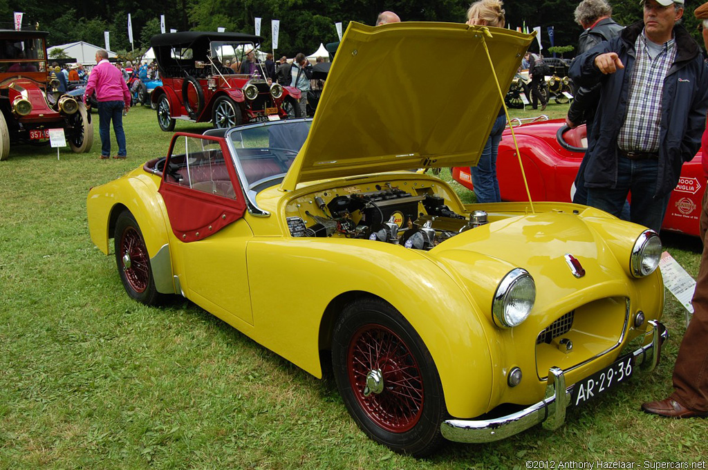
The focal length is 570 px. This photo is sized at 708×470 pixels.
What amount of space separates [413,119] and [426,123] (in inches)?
5.4

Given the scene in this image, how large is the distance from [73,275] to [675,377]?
4.51 meters

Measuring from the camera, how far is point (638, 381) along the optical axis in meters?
3.05

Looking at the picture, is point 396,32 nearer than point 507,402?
No

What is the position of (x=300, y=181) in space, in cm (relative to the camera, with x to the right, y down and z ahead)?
(-31, -31, 326)

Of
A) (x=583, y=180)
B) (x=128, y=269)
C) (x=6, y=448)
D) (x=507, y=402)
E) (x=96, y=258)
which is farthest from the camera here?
(x=96, y=258)

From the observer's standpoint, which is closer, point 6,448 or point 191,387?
point 6,448

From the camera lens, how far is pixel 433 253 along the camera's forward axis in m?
2.60

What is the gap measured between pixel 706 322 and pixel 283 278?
1978 millimetres

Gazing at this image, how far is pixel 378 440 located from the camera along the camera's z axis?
2.58 meters

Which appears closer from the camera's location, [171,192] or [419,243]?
[419,243]

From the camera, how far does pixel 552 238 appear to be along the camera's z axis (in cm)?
276

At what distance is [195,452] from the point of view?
8.64 feet

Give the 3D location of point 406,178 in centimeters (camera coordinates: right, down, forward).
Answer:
(36, -38, 390)

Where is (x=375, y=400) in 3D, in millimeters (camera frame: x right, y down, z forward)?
(98, 771, 2666)

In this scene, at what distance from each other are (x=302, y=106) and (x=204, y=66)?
267 centimetres

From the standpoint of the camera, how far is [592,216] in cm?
322

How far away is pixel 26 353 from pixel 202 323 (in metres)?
1.08

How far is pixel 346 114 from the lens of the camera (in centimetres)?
301

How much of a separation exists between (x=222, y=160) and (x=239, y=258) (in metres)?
0.72

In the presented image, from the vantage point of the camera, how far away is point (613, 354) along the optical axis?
2.60 m

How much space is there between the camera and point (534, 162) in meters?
5.81

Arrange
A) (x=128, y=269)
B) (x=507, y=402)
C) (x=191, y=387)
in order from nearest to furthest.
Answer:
(x=507, y=402) → (x=191, y=387) → (x=128, y=269)
